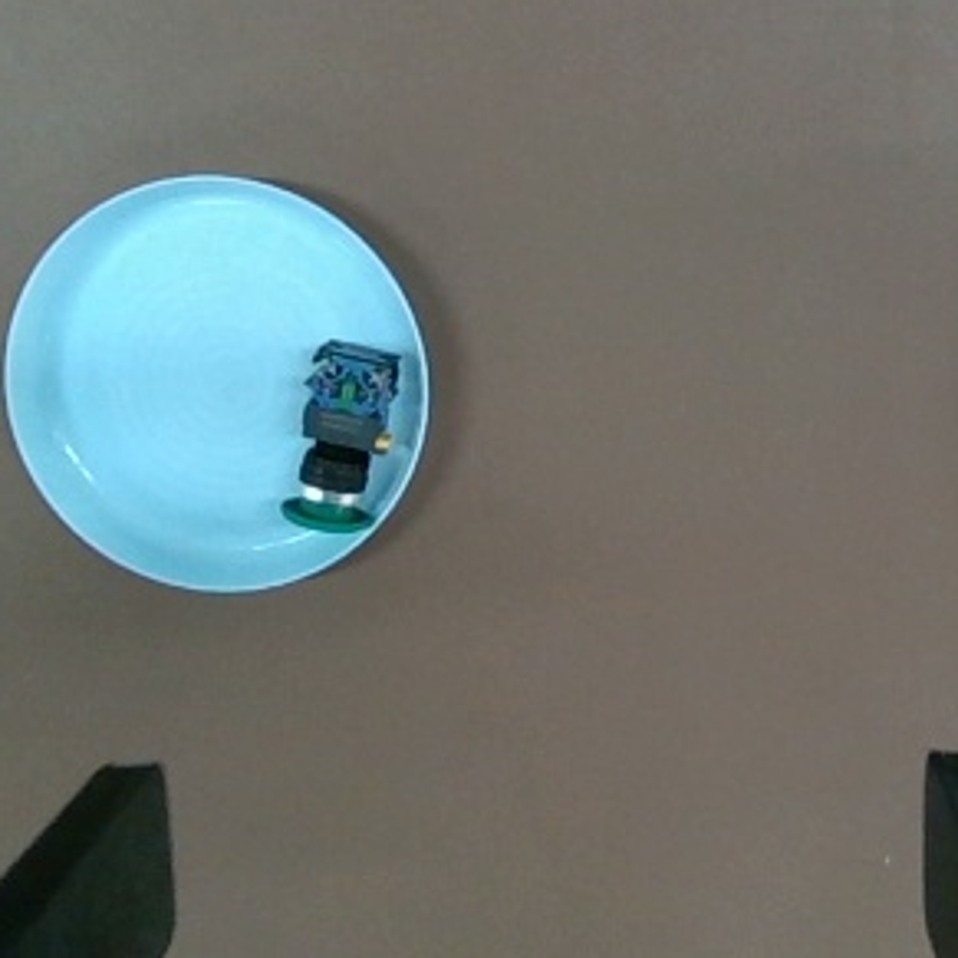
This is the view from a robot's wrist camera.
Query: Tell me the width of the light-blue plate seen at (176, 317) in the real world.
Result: Best guess: 7.2 inches.
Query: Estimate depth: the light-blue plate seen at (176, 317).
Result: 22.2 inches, roughly.
